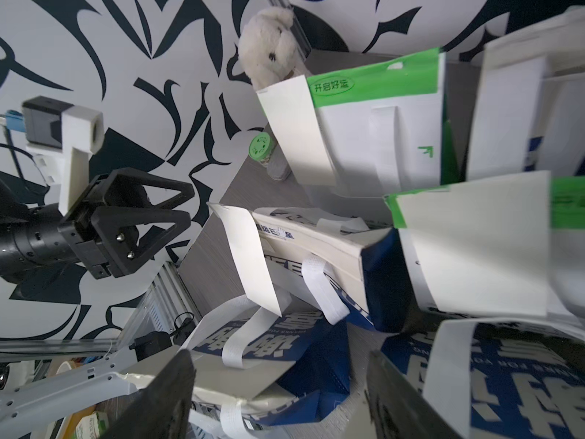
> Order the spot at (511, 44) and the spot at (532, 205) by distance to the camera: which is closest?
It looks like the spot at (532, 205) is nearer.
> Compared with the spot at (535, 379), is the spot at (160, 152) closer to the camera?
No
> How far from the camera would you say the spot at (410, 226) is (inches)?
6.7in, roughly.
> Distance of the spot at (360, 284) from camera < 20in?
Yes
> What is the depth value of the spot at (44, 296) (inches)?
Around 22.6in.
